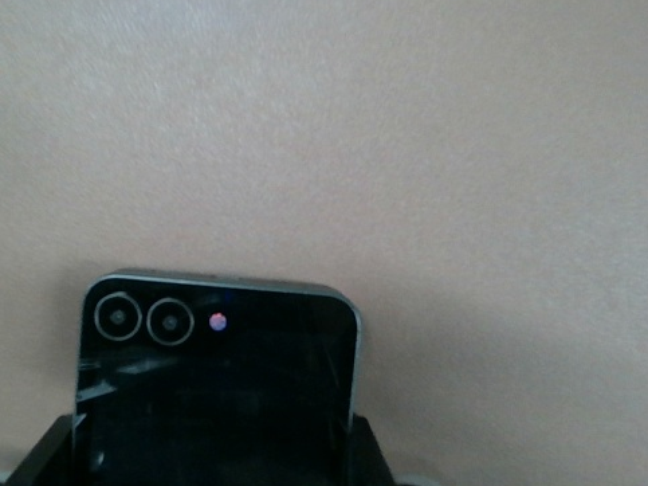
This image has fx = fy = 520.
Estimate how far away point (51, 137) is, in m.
0.143
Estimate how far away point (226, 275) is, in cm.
14.5
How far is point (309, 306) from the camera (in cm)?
13.4
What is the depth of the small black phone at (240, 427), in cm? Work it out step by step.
Real size ~ 7.1 cm
Edge pixels: (76, 417), (346, 435)
Apparent size = sqrt((346 - 76)**2 + (435 - 417)**2) = 271 px
Distance from the camera = focal length * real size / apparent size = 520 * 7.1 / 271 = 13.6 cm
